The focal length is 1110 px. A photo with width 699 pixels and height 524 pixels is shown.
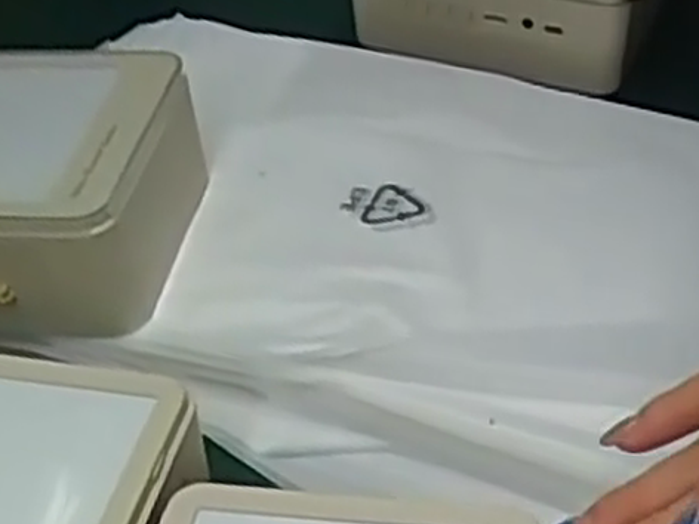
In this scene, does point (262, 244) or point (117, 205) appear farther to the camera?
point (262, 244)

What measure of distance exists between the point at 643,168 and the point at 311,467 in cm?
19.8

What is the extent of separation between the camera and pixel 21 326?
0.41 m

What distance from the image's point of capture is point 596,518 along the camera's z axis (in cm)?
27.2

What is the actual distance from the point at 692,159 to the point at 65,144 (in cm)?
25.7

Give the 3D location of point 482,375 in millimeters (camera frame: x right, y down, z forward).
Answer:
(45, 39, 374)

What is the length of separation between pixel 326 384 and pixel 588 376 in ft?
0.29

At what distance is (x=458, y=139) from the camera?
480mm

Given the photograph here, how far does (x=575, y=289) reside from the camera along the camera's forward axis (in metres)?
0.41

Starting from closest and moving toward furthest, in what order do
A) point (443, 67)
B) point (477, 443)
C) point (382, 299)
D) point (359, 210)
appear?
point (477, 443), point (382, 299), point (359, 210), point (443, 67)

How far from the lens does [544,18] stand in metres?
0.51

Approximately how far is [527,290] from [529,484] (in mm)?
78

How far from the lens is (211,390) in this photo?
394 mm

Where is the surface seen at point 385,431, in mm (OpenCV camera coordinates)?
(13, 57, 373)

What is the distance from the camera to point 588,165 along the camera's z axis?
1.528 feet

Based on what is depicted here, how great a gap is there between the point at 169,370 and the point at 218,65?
0.744ft

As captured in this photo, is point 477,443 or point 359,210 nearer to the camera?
point 477,443

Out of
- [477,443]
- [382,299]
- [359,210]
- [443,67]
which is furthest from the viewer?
[443,67]

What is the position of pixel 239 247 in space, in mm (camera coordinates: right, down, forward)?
(-42, -5, 438)

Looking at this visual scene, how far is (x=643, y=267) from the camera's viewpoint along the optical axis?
41.9 centimetres

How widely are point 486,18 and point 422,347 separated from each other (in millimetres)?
209

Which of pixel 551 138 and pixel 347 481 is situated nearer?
pixel 347 481

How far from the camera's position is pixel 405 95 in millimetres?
498
